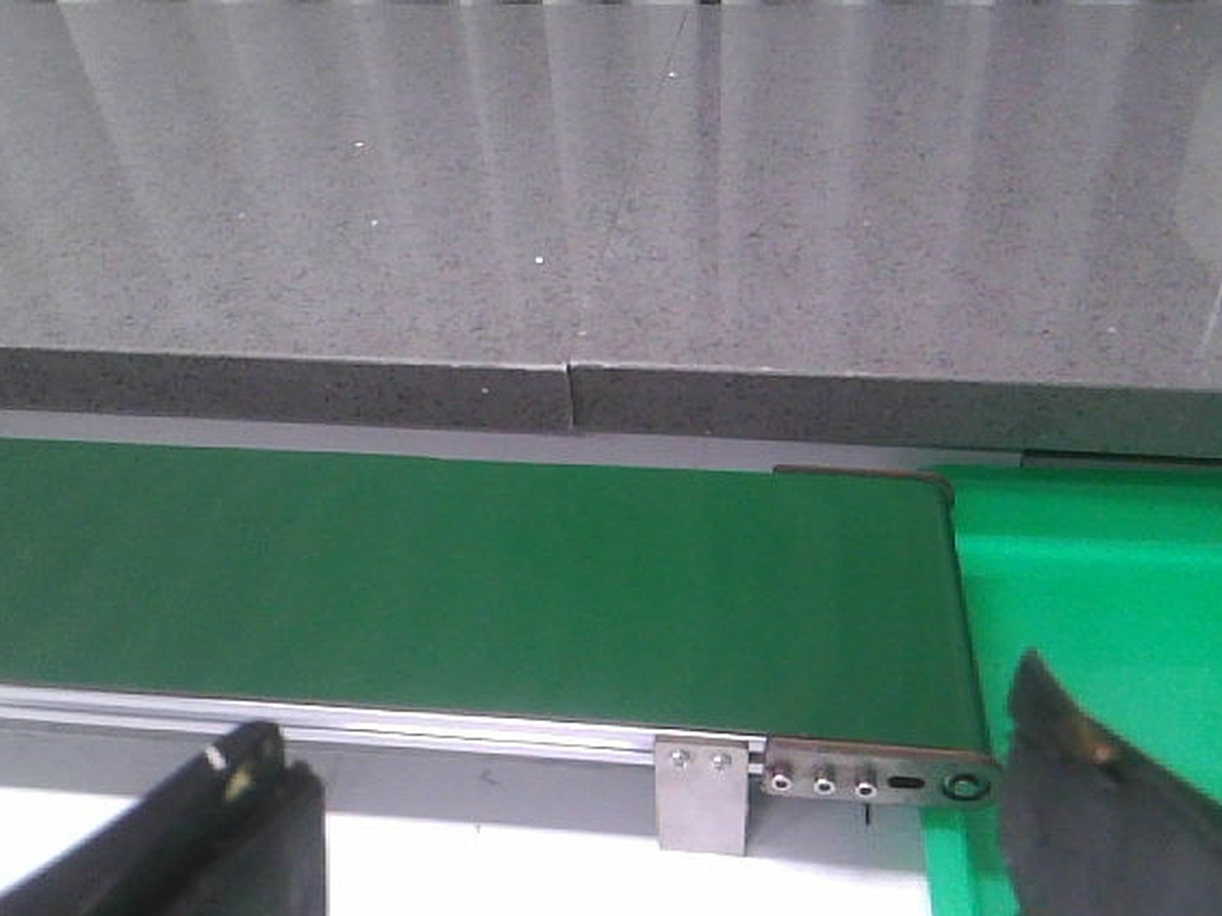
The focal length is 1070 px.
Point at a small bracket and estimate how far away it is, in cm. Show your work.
Location: (702, 795)
Endpoints: (656, 792), (747, 798)
Apparent span = √((747 - 656)² + (798 - 792)²) = 91 px
Actual span ≈ 3.3 cm
Distance from the camera = focal length × actual span / apparent span = 1070 × 3.3 / 91 = 38.8 cm
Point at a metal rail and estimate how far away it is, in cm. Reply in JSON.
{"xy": [378, 717], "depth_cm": 39.1}
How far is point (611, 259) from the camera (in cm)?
61.8
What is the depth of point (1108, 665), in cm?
48.5
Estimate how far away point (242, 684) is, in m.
0.401
